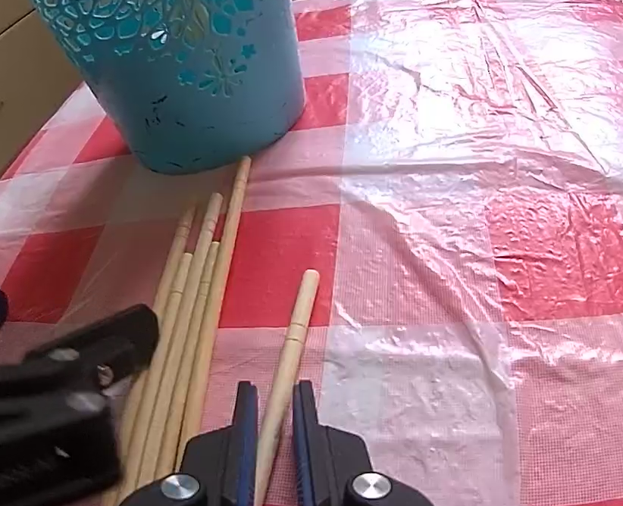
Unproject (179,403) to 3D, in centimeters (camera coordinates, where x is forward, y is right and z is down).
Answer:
(13.3, -4.0, 4.6)

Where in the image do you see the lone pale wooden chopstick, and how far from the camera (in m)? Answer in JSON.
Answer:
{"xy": [298, 311], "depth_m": 0.150}

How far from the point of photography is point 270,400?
130mm

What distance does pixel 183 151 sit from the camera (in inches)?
8.18

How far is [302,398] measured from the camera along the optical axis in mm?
113

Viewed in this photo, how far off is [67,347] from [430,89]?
0.203 meters

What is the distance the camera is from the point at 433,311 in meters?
0.141

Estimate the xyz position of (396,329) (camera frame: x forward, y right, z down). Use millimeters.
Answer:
(140, 26, 23)

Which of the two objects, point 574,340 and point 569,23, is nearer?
point 574,340

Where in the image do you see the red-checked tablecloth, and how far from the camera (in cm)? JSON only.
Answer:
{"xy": [539, 262], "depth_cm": 14.4}

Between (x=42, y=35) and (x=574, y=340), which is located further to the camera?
(x=42, y=35)

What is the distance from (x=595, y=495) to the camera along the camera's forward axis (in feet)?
0.297

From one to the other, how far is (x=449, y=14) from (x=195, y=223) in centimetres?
23.2

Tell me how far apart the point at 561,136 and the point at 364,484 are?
173 millimetres

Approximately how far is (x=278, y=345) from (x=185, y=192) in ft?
0.326

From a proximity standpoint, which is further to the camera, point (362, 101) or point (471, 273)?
point (362, 101)

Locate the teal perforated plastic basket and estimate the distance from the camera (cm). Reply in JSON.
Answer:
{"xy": [160, 4], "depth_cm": 15.1}

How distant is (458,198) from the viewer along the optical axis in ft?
0.560

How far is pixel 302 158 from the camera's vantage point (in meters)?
0.207

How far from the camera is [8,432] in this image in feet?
0.239
